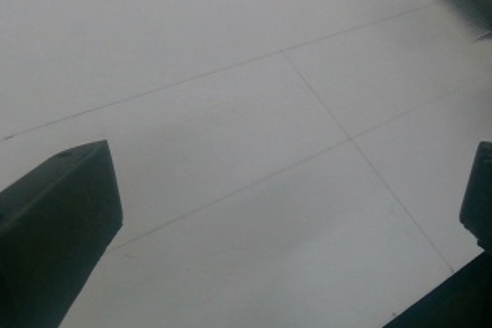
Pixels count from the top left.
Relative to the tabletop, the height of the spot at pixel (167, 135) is 0.000 metres.
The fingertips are 0.101 metres off the tabletop.
